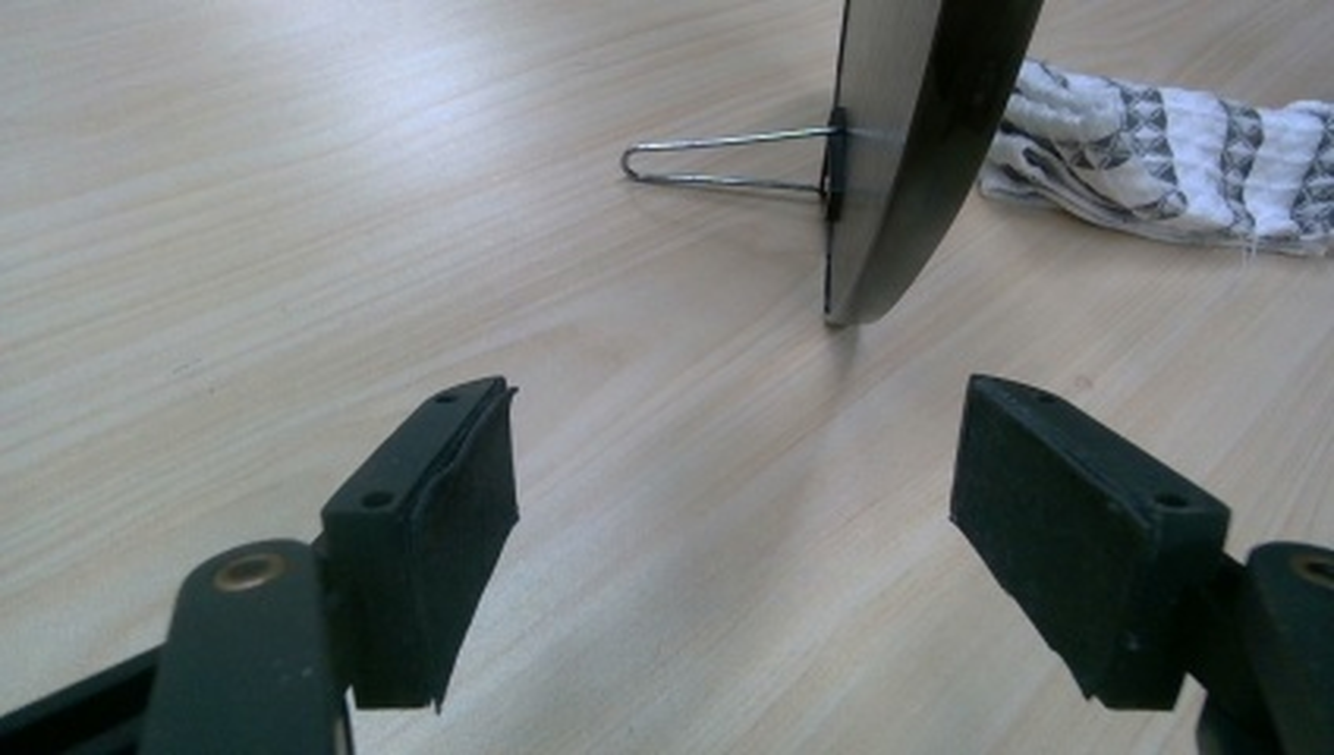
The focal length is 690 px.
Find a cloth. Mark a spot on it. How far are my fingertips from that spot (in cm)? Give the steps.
Where the fingertips would meet: pixel (725, 423), depth ~ 11.4 cm
Cloth: pixel (1178, 165), depth ~ 24.5 cm
Ahead = object depth - fingertip depth = 24.5 - 11.4 = 13.1 cm
Right of the fingertips ~ 17.5 cm
Down from the fingertips ~ -8.5 cm
Distance = sqrt(ahead**2 + right**2 + down**2) = sqrt(13.1**2 + 17.5**2 + (-8.5)**2) = 23.5 cm
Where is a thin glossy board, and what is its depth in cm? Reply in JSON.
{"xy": [904, 146], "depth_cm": 11.5}
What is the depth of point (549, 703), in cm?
14.8
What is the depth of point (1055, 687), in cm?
16.5
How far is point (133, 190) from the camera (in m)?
0.209
